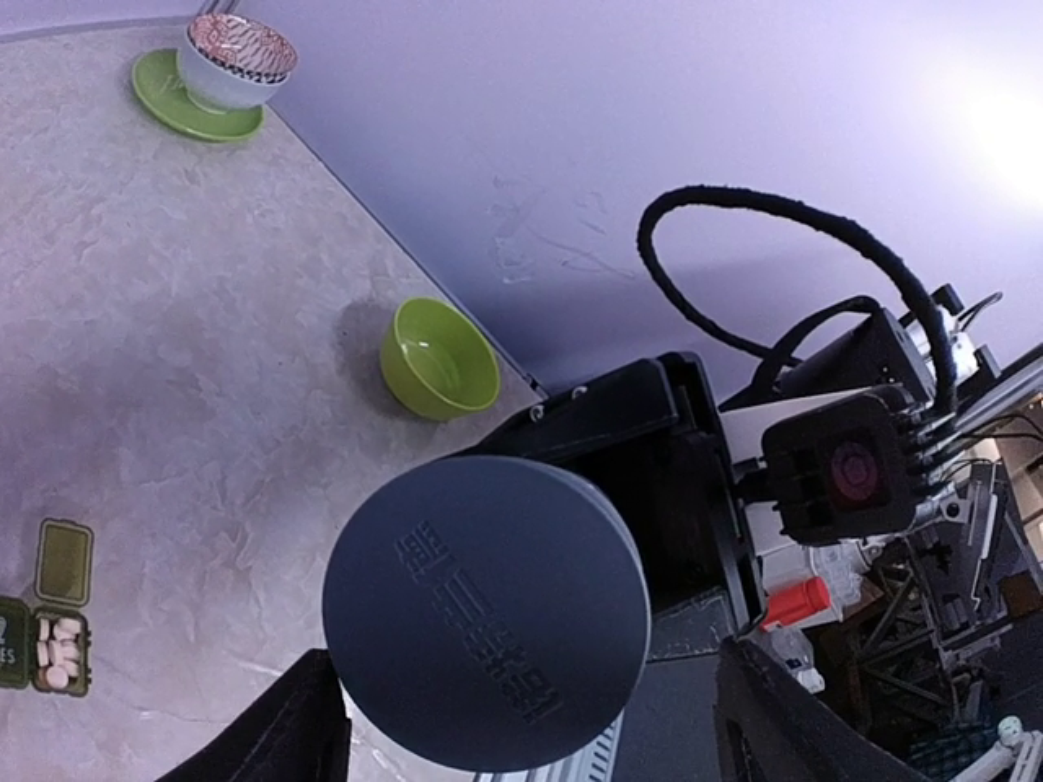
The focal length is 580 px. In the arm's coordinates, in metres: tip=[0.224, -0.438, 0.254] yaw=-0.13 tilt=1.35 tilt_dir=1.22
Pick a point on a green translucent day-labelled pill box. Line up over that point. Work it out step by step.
Green translucent day-labelled pill box: at (62, 554)
Going straight down, the gripper lands at: (530, 676)
Offset right in the picture ≈ -0.092 m
Offset up in the picture ≈ 0.063 m
Picture right, in the arm's axes = (cos(yaw), sin(yaw)) = (cos(-0.13), sin(-0.13)) = (0.992, -0.130)
Picture up, in the arm's axes = (-sin(yaw), cos(yaw)) = (0.130, 0.992)
Move = offset right · picture right + offset up · picture up = -0.092 · (0.992, -0.130) + 0.063 · (0.130, 0.992) = (-0.083, 0.074) m
Target = tip + move = (0.224, -0.438) + (-0.083, 0.074) = (0.141, -0.364) m
Distance to move = √((-0.083)² + 0.074²) = 0.111 m
Lined up before the move (within 0.02 m)? 0.111 ≥ 0.02, so no
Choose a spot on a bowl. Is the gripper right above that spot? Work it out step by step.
Bowl: at (440, 367)
Going straight down, the gripper lands at: (530, 676)
Offset right in the picture ≈ 0.113 m (as if seen from straight overhead; perspective puts the point's pixel left of the landing spot)
Offset up in the picture ≈ 0.357 m
Picture right, in the arm's axes = (cos(yaw), sin(yaw)) = (cos(-0.13), sin(-0.13)) = (0.992, -0.130)
Picture up, in the arm's axes = (-sin(yaw), cos(yaw)) = (0.130, 0.992)
Move = offset right · picture right + offset up · picture up = 0.113 · (0.992, -0.130) + 0.357 · (0.130, 0.992) = (0.159, 0.339) m
Target = tip + move = (0.224, -0.438) + (0.159, 0.339) = (0.383, -0.099) m
Distance to move = √(0.159² + 0.339²) = 0.374 m
Lined up (within 0.02 m)? 0.374 ≥ 0.02, so no
